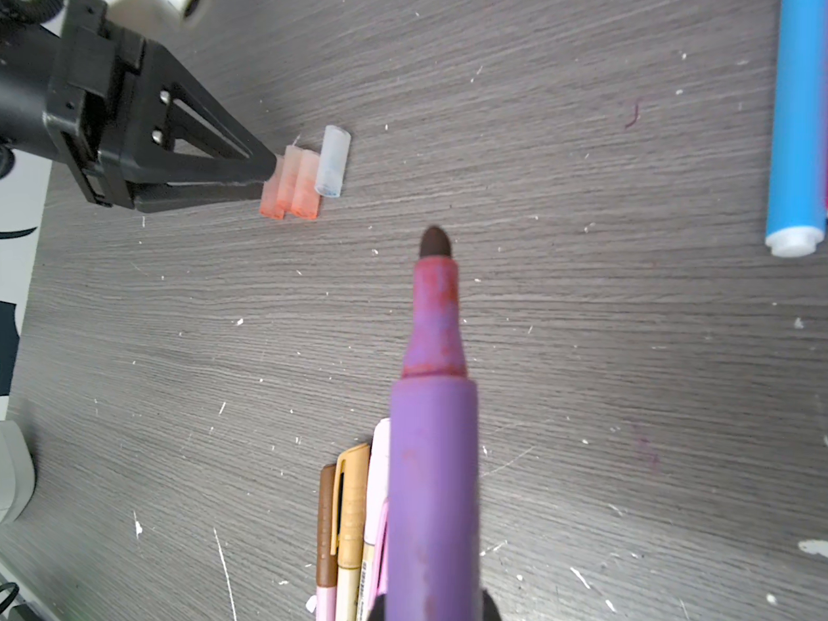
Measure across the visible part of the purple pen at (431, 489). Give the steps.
Real size ≈ 1.3 cm
Endpoints: (389, 489), (477, 489)
Size in pixels = 477 − 389 = 88 px
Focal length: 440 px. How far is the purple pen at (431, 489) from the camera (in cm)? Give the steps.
Depth = focal length × real size ÷ size in pixels = 440 × 1.3 ÷ 88 = 6.5 cm
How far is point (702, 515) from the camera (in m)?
0.159
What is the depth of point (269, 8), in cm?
33.4
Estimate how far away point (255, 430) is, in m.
0.288
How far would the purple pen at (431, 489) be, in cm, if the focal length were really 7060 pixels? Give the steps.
Depth = focal length × real size ÷ size in pixels = 7060 × 1.3 ÷ 88 = 104.3 cm
